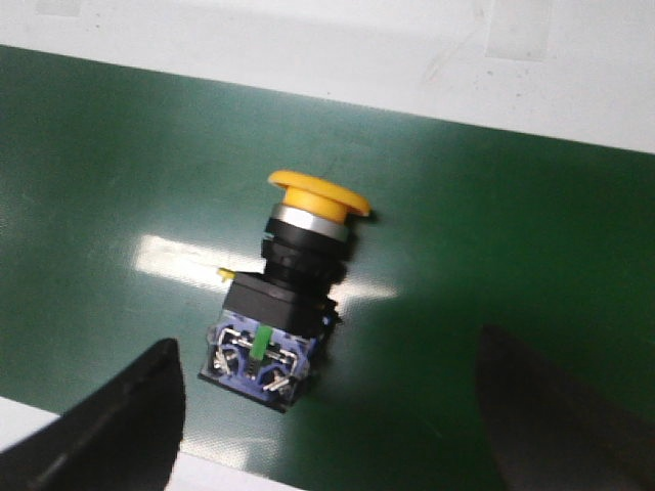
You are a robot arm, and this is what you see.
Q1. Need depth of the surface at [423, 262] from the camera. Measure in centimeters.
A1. 19.3 centimeters

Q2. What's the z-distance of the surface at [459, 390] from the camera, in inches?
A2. 7.2 inches

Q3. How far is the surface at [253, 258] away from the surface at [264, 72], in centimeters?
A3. 13.1 centimeters

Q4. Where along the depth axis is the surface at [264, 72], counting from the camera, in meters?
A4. 0.285 meters

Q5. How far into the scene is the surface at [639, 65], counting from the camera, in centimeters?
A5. 26.2 centimeters

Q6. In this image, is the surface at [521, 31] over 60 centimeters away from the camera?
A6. No

